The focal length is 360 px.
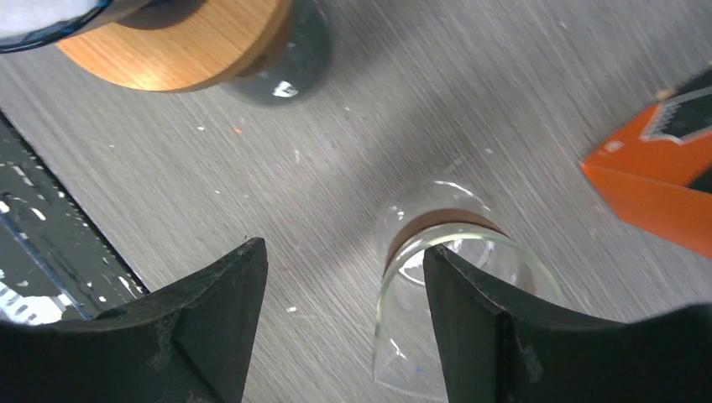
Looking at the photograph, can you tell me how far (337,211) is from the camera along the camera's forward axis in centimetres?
27.7

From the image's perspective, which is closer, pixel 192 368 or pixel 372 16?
pixel 192 368

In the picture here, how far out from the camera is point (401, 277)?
0.912 feet

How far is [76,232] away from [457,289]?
33.3 cm

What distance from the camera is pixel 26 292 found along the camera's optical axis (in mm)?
321

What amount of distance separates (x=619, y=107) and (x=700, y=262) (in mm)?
126

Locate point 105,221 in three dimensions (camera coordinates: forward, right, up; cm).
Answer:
(30.1, -20.6, -1.3)

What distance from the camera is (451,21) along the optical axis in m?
0.241

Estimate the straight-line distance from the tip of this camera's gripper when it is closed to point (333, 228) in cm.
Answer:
13.1

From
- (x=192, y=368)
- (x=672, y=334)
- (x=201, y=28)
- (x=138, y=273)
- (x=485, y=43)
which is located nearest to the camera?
(x=672, y=334)

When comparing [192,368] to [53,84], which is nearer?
[192,368]

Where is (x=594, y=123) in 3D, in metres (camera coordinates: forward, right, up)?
(0.244, 0.165, 0.056)

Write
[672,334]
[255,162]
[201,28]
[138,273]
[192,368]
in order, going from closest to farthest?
[672,334] → [192,368] → [201,28] → [255,162] → [138,273]

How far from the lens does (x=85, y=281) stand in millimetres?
314

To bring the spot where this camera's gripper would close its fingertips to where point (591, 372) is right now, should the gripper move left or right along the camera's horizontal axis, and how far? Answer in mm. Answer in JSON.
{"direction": "right", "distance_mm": 37}

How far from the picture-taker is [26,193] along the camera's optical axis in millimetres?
303

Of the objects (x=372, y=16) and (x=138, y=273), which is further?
(x=138, y=273)

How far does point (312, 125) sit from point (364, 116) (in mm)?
39

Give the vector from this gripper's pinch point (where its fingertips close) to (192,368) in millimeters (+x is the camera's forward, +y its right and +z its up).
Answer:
(-70, -32, -18)

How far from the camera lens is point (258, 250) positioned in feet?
0.447

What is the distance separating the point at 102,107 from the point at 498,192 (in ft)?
1.011

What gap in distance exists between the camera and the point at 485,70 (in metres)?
0.245

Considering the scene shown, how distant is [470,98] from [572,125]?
0.233ft

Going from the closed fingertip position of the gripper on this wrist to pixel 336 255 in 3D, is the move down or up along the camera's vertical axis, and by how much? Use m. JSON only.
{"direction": "down", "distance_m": 0.021}

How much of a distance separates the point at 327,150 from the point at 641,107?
0.701ft

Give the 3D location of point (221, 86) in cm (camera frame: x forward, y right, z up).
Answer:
(26.7, -9.6, 8.9)

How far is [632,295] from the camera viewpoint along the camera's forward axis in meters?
0.264
